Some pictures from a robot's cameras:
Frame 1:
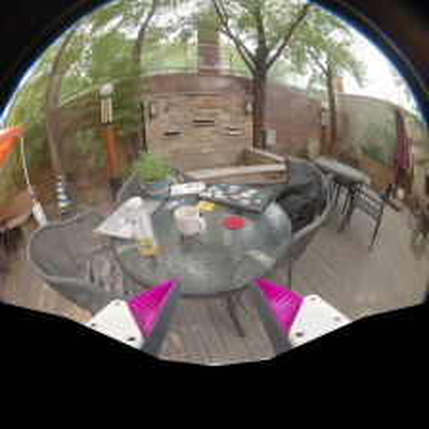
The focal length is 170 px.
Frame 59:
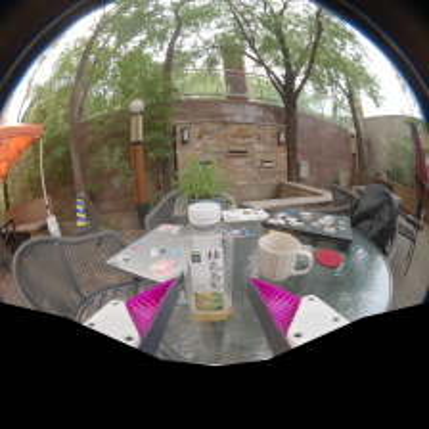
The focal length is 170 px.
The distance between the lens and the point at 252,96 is 3.1 meters.
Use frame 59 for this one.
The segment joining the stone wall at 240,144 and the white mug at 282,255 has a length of 3.4 meters.
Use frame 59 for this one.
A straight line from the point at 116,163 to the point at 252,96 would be 3.2 meters long.
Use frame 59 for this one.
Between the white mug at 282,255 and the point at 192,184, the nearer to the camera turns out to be the white mug at 282,255.
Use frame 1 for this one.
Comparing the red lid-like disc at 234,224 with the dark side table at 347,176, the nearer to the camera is the red lid-like disc.
